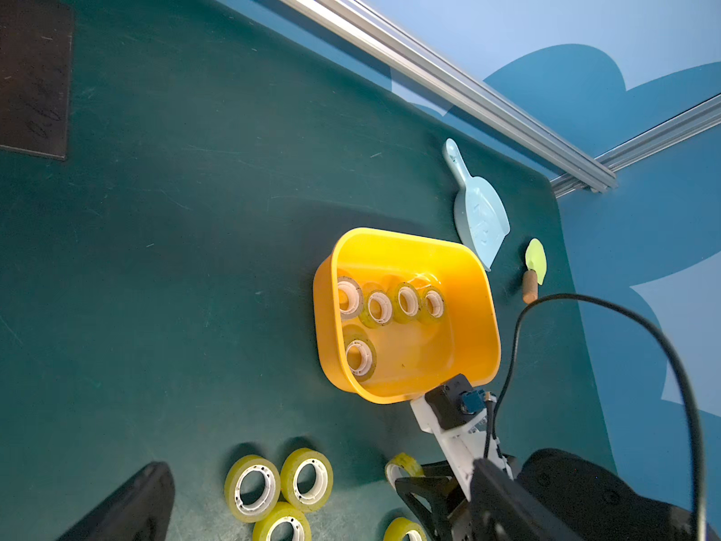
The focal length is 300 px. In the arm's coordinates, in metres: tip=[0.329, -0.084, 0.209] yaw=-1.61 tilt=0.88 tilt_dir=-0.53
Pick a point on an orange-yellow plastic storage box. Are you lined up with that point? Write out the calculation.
Orange-yellow plastic storage box: pixel (424, 352)
Spot straight below the gripper: (210, 408)
Error right in the picture ≈ 0.260 m
Error up in the picture ≈ 0.053 m
Picture right, in the arm's axes = (cos(yaw), sin(yaw)) = (cos(-1.61), sin(-1.61)) = (-0.039, -0.999)
Picture up, in the arm's axes = (-sin(yaw), cos(yaw)) = (0.999, -0.039)
Move = error right × picture right + error up × picture up = 0.260 × (-0.039, -0.999) + 0.053 × (0.999, -0.039) = (0.043, -0.262) m
Target = tip + move = (0.329, -0.084) + (0.043, -0.262) = (0.372, -0.346) m
Length of the move = √(0.043² + (-0.262)²) = 0.266 m
Lined up (within 0.02 m)? 0.266 ≥ 0.02, so no
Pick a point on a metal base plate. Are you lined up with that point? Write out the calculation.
Metal base plate: pixel (6, 109)
Spot straight below the gripper: (210, 408)
Error right in the picture ≈ -0.172 m
Error up in the picture ≈ 0.212 m
Picture right, in the arm's axes = (cos(yaw), sin(yaw)) = (cos(-1.61), sin(-1.61)) = (-0.039, -0.999)
Picture up, in the arm's axes = (-sin(yaw), cos(yaw)) = (0.999, -0.039)
Move = error right × picture right + error up × picture up = -0.172 × (-0.039, -0.999) + 0.212 × (0.999, -0.039) = (0.218, 0.164) m
Target = tip + move = (0.329, -0.084) + (0.218, 0.164) = (0.547, 0.080) m
Length of the move = √(0.218² + 0.164²) = 0.273 m
Lined up (within 0.02 m)? 0.273 ≥ 0.02, so no
